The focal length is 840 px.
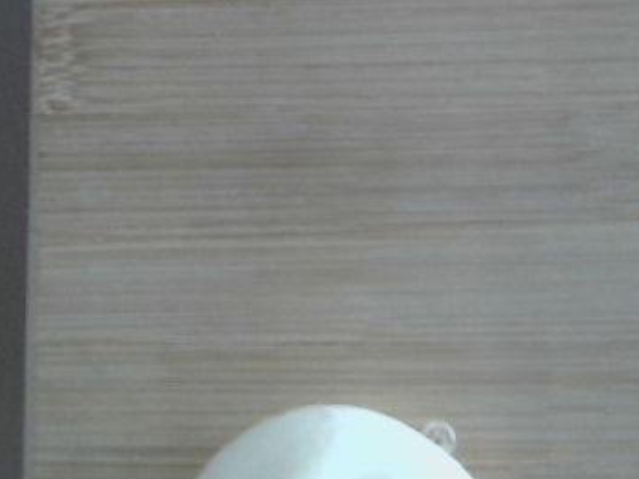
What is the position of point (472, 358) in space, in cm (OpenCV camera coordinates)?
(2.9, 2.3, 16.6)

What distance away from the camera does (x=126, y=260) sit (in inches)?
6.48

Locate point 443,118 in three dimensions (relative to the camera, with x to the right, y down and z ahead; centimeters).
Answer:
(2.4, -2.4, 16.6)

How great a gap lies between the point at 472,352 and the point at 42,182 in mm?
91

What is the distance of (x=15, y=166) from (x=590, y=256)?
0.399ft

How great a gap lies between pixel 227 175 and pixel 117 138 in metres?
0.02

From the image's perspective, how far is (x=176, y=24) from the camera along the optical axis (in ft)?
0.54

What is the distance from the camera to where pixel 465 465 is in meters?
0.17

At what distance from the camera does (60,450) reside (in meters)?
0.16

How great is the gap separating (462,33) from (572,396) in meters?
0.07

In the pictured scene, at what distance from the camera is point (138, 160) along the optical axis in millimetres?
165

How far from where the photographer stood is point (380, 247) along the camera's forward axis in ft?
0.54

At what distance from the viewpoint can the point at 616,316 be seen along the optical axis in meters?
0.17

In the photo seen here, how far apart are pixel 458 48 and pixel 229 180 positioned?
0.05 meters

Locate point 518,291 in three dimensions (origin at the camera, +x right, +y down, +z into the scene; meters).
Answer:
(0.038, 0.010, 0.166)

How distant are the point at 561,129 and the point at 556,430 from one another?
58 mm

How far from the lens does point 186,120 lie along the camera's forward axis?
16.5cm

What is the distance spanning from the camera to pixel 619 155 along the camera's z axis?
167 millimetres
